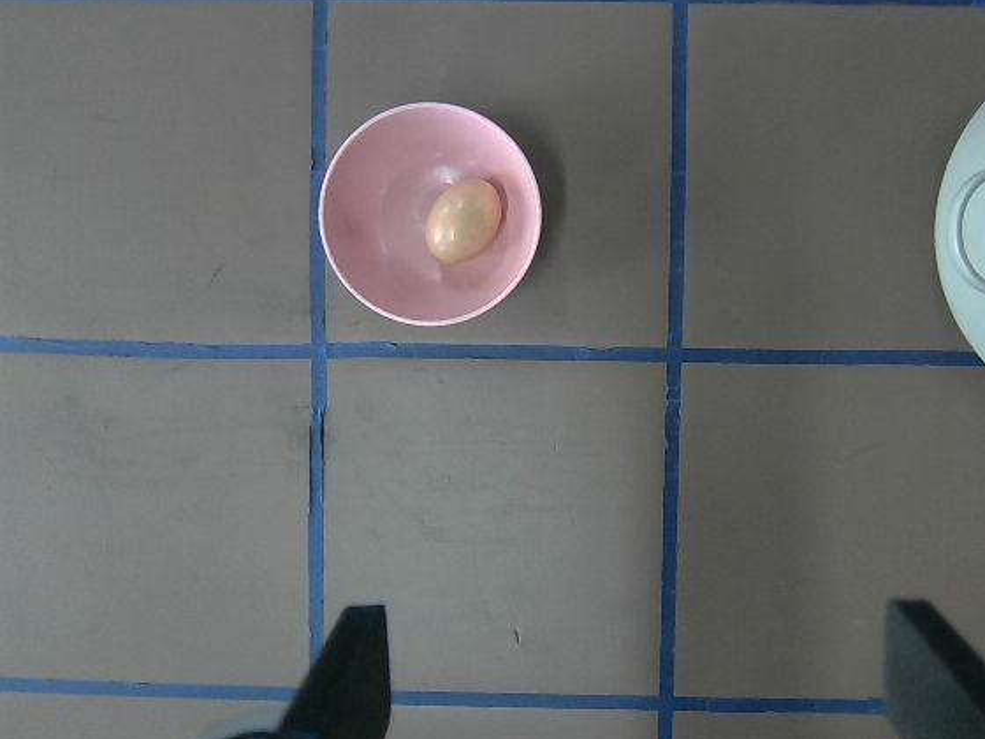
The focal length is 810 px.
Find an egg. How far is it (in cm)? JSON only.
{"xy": [463, 220], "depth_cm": 51.1}
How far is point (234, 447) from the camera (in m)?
0.55
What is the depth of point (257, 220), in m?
0.55
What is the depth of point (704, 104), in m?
0.54
